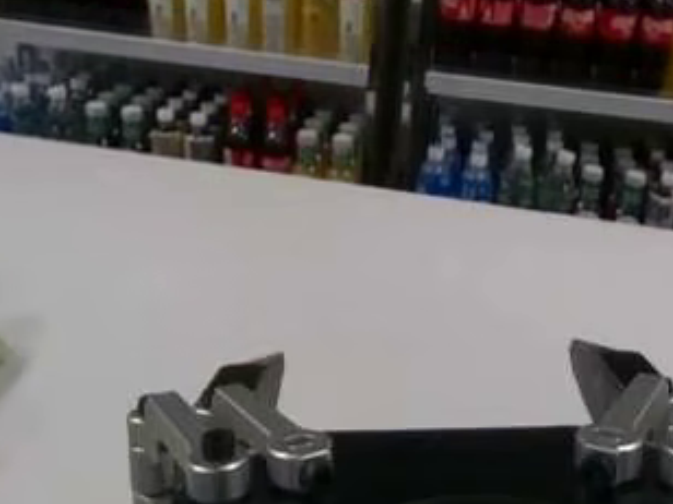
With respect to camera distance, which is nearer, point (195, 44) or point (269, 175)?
point (269, 175)

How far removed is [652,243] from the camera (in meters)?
0.574

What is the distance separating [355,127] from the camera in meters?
1.441

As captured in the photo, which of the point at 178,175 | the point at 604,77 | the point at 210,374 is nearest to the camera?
the point at 210,374

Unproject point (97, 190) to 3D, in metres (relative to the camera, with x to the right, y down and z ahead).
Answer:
(-0.191, -0.050, 0.606)

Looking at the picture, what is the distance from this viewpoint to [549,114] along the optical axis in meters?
1.479

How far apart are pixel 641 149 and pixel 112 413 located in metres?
1.303

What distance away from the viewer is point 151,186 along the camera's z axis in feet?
2.033

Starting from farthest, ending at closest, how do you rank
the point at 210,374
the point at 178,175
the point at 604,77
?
1. the point at 604,77
2. the point at 178,175
3. the point at 210,374

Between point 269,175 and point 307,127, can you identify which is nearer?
point 269,175

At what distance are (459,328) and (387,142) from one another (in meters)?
0.857

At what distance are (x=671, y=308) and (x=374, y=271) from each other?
21.2cm

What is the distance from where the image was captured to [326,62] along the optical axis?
1.314 meters

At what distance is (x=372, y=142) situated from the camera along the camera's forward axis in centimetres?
127.5

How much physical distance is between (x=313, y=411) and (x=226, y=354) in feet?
0.229

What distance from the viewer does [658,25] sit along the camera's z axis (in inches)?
46.46

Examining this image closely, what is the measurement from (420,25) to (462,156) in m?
0.293

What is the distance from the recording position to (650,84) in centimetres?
124.3

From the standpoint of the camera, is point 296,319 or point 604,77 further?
point 604,77

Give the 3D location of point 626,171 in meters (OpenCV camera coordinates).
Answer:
(0.549, -0.152, 1.316)

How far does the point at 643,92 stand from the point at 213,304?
103.3cm

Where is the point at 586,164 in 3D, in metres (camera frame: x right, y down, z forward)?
(0.472, -0.164, 1.317)

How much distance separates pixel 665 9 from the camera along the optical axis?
1172mm
